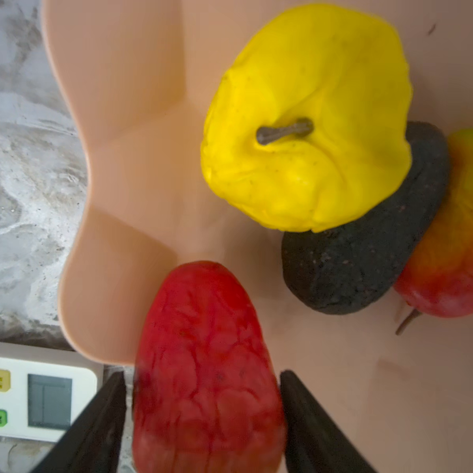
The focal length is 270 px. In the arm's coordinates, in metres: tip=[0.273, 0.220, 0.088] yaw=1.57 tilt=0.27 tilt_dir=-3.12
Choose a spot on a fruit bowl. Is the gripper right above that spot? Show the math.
Fruit bowl: at (414, 393)
Going straight down, the gripper lands at: (199, 385)
Error right in the image ≈ 0.117 m
Error up in the image ≈ -0.039 m
Image right, in the arm's axes = (cos(yaw), sin(yaw)) = (cos(1.57), sin(1.57)) = (0.001, 1.000)
Image up, in the arm's axes = (-sin(yaw), cos(yaw)) = (-1.000, 0.001)
Move = error right · image right + error up · image up = 0.117 · (0.001, 1.000) + (-0.039) · (-1.000, 0.001) = (0.039, 0.117) m
New position = tip + move = (0.273, 0.220) + (0.039, 0.117) = (0.312, 0.337) m
Length of the move = √(0.039² + 0.117²) = 0.123 m
Lined up (within 0.02 m)? 0.123 ≥ 0.02, so no
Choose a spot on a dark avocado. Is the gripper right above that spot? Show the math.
Dark avocado: at (343, 265)
Going straight down, the gripper lands at: (199, 385)
Error right in the image ≈ 0.059 m
Error up in the image ≈ 0.035 m
Image right, in the arm's axes = (cos(yaw), sin(yaw)) = (cos(1.57), sin(1.57)) = (0.001, 1.000)
Image up, in the arm's axes = (-sin(yaw), cos(yaw)) = (-1.000, 0.001)
Move = error right · image right + error up · image up = 0.059 · (0.001, 1.000) + 0.035 · (-1.000, 0.001) = (-0.035, 0.059) m
New position = tip + move = (0.273, 0.220) + (-0.035, 0.059) = (0.238, 0.279) m
Length of the move = √((-0.035)² + 0.059²) = 0.069 m
Lined up (within 0.02 m)? 0.069 ≥ 0.02, so no
